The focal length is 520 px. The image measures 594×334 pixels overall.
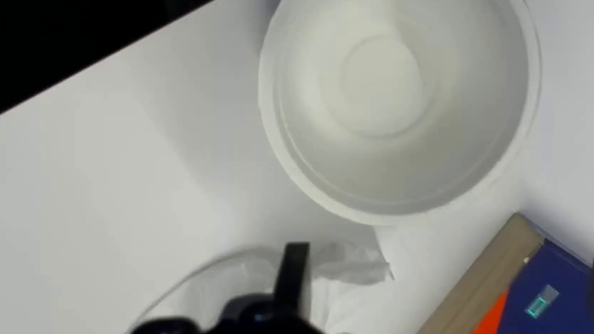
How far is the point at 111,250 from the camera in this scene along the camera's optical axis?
0.36 meters

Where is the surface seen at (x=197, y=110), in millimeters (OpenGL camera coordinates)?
(-62, 35, -341)

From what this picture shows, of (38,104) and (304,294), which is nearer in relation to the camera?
(304,294)

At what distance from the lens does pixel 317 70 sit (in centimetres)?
32.2

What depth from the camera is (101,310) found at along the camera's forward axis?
37.7 cm

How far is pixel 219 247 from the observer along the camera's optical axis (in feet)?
1.22

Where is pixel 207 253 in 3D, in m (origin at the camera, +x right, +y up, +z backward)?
(-0.062, -0.061, -0.373)

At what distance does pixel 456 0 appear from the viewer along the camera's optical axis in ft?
0.99

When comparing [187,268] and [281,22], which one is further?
[187,268]

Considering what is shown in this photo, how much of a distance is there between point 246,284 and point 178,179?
0.09 metres

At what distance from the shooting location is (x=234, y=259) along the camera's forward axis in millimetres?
374

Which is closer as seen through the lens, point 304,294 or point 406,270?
point 304,294

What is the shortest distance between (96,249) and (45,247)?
0.03 metres

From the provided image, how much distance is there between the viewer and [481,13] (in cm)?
29.9

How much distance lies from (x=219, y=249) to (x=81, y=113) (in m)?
0.12

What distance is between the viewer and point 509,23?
0.952 ft

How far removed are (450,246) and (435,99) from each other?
12.2 centimetres

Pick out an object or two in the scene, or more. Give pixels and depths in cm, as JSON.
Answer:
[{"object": "crumpled sheet", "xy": [351, 270], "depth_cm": 38.1}]
